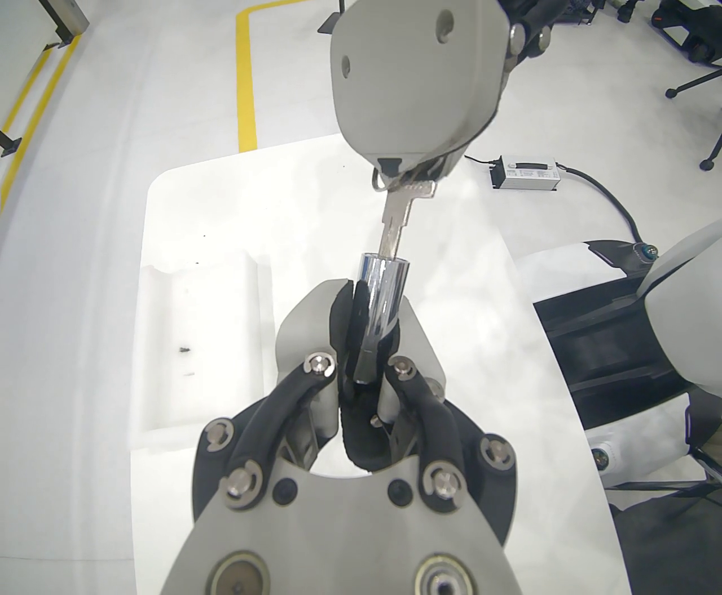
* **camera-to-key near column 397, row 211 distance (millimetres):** 104
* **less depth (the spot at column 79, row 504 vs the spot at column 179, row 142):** spot at column 79, row 504
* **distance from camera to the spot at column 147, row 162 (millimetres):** 1424
